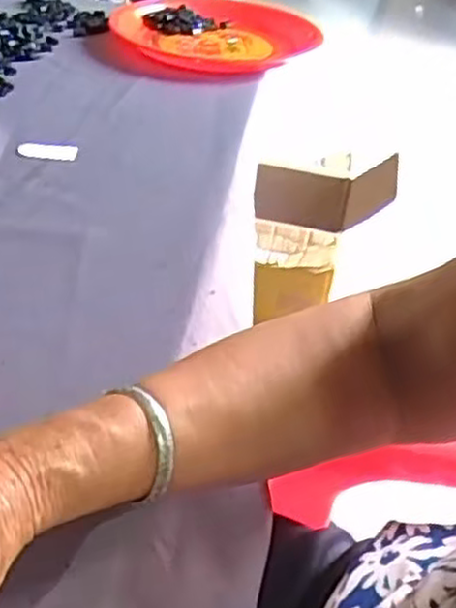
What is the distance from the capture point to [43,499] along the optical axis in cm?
29.5

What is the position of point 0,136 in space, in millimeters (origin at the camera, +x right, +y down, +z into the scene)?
(-205, -150, 653)

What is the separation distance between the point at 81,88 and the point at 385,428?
1.751ft

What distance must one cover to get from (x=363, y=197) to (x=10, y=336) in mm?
914

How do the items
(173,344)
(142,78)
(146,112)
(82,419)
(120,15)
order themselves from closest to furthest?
(82,419) < (173,344) < (146,112) < (142,78) < (120,15)

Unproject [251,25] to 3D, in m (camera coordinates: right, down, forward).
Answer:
(0.030, -0.367, 0.960)

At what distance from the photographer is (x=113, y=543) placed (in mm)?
344

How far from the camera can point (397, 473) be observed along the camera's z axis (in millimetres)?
462

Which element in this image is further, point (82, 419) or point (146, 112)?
point (146, 112)

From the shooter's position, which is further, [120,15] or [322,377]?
[120,15]

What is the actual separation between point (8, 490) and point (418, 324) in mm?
197

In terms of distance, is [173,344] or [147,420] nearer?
[147,420]

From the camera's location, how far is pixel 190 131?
0.71 m

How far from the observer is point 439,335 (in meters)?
0.35

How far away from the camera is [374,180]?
1.28 meters

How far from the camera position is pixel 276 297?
44.31 inches

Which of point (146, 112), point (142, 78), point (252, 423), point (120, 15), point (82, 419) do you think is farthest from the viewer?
point (120, 15)

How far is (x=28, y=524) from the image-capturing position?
0.29 m

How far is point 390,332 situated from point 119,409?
0.435 feet

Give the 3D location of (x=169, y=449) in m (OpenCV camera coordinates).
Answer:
(-0.026, 0.063, 0.328)

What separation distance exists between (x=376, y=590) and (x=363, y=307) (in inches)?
5.81

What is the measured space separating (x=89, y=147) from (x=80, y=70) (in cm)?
19.2

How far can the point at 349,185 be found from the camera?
49.55 inches
